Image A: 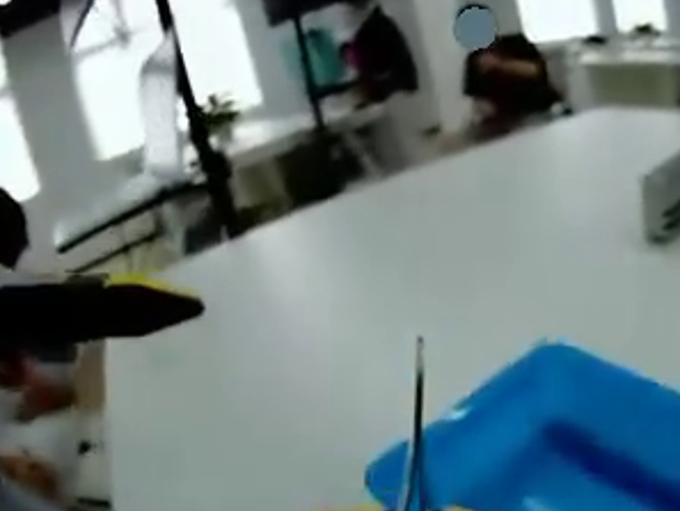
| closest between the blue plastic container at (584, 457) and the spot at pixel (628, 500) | The spot at pixel (628, 500). |
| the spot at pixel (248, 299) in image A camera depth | 53.6 cm. |
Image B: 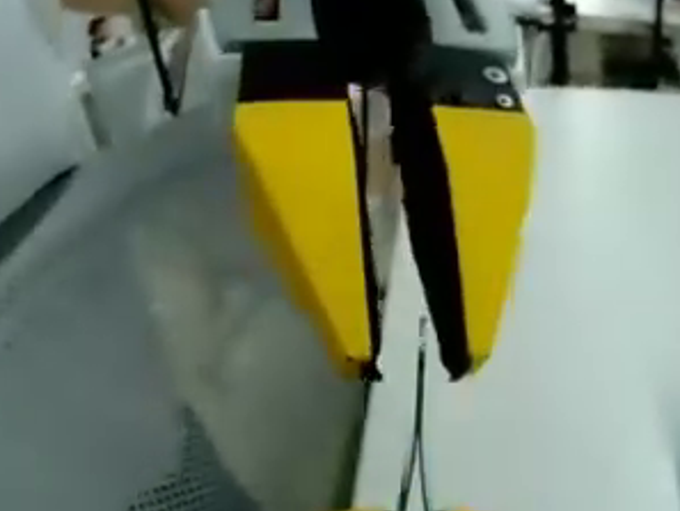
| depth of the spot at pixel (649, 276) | 28.2 cm. |
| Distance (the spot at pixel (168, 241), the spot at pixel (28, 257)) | 6.5 cm. |
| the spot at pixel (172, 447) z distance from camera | 18.8 cm. |
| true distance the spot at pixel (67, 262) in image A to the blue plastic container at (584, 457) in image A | 429.7 cm. |
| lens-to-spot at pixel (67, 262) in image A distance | 371.7 cm. |
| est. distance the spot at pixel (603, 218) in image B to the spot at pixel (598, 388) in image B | 18.1 cm. |
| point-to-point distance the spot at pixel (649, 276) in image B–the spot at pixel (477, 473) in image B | 19.2 cm. |
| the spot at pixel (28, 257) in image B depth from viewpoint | 16.4 cm. |
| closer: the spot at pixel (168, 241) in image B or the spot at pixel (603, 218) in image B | The spot at pixel (168, 241) in image B. |
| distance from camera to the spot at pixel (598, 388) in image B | 21.9 cm. |
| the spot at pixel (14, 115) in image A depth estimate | 333.0 cm. |
